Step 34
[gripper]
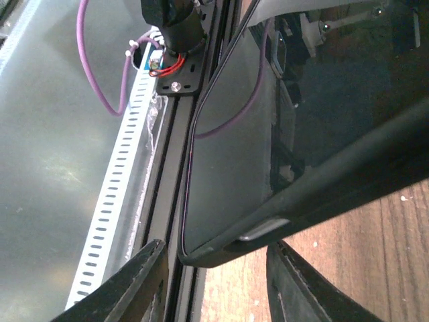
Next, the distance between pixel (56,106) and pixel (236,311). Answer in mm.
437
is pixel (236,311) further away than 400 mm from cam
no
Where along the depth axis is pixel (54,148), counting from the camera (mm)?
419
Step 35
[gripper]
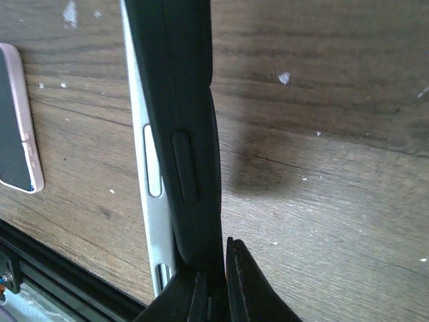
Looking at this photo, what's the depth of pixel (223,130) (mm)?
167
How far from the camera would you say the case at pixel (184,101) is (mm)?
47
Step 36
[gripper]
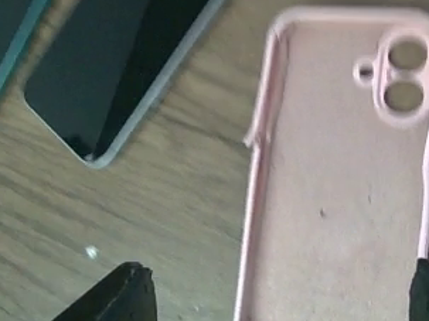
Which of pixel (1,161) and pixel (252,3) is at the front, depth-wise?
pixel (252,3)
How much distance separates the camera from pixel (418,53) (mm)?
222
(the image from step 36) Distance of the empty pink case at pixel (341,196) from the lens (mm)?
236
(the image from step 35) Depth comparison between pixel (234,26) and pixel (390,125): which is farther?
pixel (234,26)
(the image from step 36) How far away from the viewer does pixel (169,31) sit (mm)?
263
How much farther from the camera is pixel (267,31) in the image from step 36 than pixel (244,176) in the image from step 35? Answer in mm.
82
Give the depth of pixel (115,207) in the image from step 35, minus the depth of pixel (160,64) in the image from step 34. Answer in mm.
-175
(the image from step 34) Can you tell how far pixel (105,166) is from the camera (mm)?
379
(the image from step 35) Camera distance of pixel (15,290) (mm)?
380
